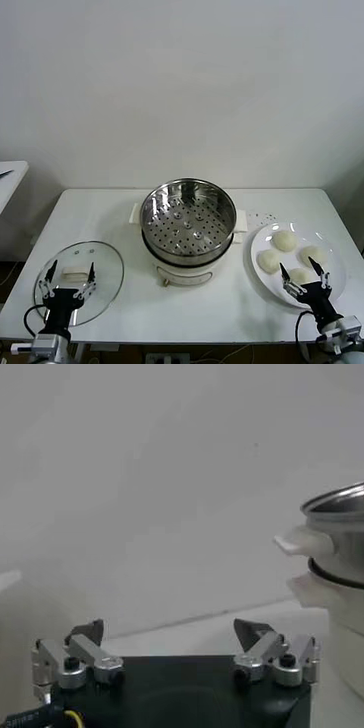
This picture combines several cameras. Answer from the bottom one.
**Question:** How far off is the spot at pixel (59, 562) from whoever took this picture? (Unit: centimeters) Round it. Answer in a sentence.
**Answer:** The depth of the spot at pixel (59, 562) is 70 centimetres.

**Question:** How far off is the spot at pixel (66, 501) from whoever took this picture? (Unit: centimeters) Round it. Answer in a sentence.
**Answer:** The depth of the spot at pixel (66, 501) is 68 centimetres.

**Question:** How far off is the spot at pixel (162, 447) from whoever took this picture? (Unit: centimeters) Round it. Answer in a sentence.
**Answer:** The depth of the spot at pixel (162, 447) is 66 centimetres.

